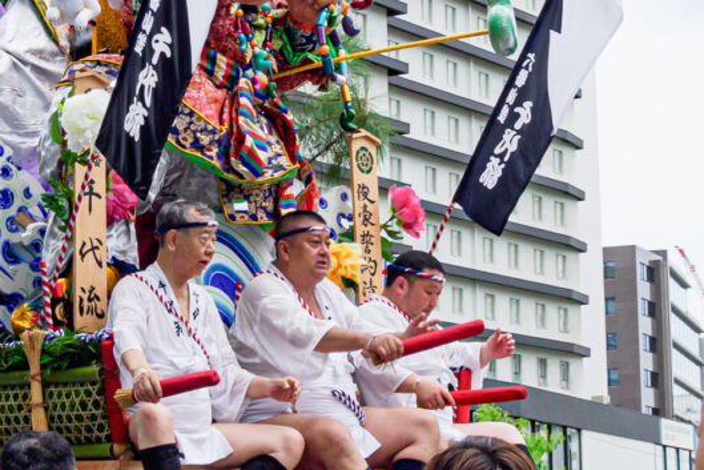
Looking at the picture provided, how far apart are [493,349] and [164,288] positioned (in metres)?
1.92

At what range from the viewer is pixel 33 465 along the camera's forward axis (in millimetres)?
4327

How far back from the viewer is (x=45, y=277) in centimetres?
724

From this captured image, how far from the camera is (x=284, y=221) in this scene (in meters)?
7.38

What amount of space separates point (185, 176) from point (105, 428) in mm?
1683

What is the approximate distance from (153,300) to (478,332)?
1385 mm

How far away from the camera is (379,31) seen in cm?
4357

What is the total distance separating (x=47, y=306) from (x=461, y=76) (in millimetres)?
41275

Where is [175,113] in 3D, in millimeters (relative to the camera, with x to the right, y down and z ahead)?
(-744, -509, 6648)

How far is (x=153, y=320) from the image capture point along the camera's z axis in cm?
675

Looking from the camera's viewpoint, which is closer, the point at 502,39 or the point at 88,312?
the point at 88,312

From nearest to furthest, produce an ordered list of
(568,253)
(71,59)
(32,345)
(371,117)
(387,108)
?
(32,345), (71,59), (371,117), (387,108), (568,253)

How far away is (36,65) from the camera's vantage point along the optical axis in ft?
26.9

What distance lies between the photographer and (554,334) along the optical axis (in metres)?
50.9

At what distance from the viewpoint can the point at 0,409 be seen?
7.17 metres

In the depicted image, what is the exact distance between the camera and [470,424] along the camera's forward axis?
820cm

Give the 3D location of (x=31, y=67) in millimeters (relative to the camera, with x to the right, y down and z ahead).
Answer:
(-1671, -873, 8201)

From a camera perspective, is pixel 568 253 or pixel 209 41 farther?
pixel 568 253

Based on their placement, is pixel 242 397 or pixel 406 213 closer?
pixel 242 397

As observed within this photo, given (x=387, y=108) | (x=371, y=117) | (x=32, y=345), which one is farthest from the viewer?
(x=387, y=108)

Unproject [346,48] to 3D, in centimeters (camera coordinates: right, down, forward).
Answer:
(-7, -262, 2227)

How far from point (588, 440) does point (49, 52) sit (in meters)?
42.8

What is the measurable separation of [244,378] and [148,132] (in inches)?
47.2
